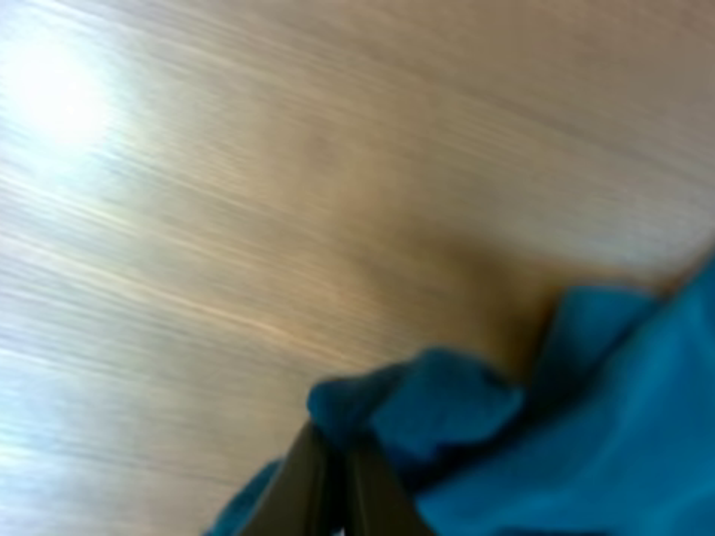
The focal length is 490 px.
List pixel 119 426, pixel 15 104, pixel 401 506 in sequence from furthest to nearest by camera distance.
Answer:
pixel 119 426, pixel 15 104, pixel 401 506

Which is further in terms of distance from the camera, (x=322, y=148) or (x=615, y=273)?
(x=615, y=273)

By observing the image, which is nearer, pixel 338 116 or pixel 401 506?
pixel 401 506

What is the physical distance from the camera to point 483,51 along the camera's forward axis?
0.696ft

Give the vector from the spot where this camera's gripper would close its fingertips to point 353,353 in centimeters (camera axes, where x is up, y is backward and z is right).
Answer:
(-0.6, -13.1, 0.2)

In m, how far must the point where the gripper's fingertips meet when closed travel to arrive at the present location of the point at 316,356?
0.128

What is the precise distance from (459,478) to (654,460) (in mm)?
111

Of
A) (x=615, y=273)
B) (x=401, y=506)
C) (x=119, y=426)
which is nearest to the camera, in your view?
(x=401, y=506)

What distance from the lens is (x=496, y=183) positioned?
0.225 m

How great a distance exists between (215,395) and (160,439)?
0.032 meters

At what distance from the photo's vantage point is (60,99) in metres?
0.180

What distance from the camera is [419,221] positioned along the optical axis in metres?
0.220

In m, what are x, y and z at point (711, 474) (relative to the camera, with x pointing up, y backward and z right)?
(-0.114, -0.272, 0.196)

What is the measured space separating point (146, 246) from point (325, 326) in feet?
0.276

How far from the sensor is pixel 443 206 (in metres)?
0.222

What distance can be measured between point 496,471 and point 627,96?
0.193m

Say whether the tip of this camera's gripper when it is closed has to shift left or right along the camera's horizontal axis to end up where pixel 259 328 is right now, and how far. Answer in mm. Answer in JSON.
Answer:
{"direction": "left", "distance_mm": 39}

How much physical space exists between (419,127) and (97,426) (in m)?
0.192

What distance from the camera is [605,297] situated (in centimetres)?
24.7

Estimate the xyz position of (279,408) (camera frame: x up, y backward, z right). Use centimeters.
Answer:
(-6.5, -22.3, -3.6)

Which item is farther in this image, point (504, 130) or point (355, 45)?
point (504, 130)

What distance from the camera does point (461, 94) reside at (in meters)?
0.214

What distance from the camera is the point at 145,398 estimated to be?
20.8 cm

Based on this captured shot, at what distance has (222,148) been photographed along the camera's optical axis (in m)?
0.197

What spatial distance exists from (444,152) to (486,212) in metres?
0.034

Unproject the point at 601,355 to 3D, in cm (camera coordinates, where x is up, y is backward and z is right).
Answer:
(-4.5, -25.1, 12.5)

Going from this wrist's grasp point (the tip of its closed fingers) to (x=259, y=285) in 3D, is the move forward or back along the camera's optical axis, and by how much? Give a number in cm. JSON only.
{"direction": "forward", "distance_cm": 11.5}
